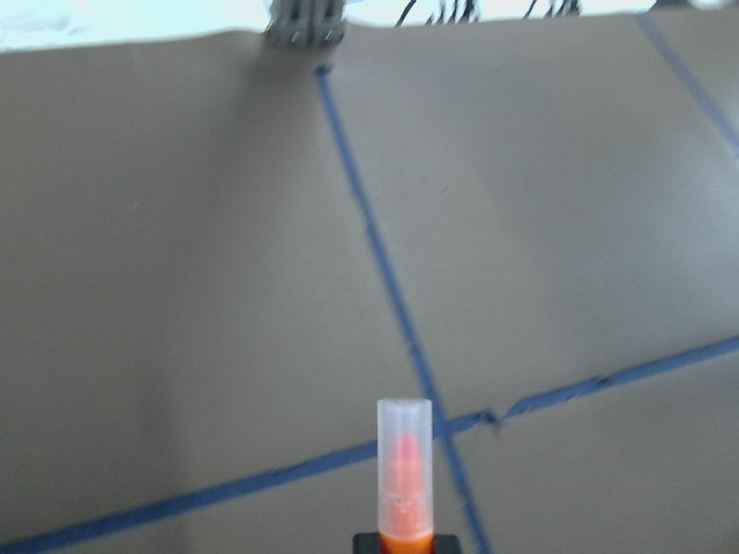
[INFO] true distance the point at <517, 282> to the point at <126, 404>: 27 centimetres
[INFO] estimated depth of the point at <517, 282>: 39 centimetres
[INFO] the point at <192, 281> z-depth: 36 centimetres
